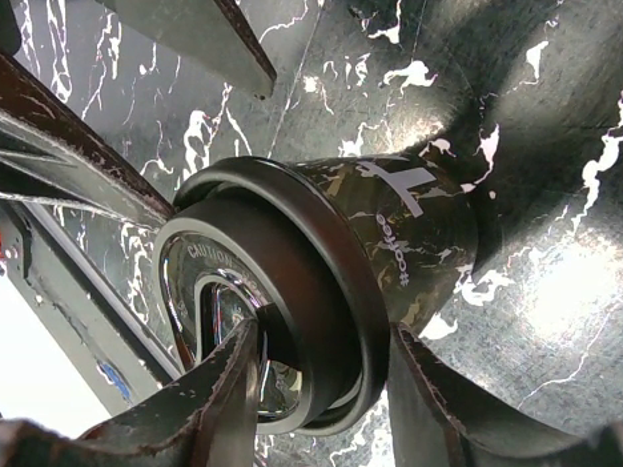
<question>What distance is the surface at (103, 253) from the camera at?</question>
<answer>0.441m</answer>
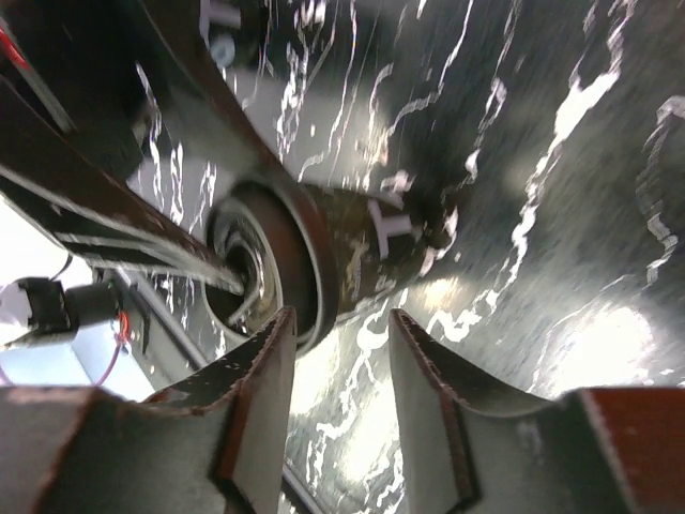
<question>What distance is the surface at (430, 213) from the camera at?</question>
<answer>0.239m</answer>
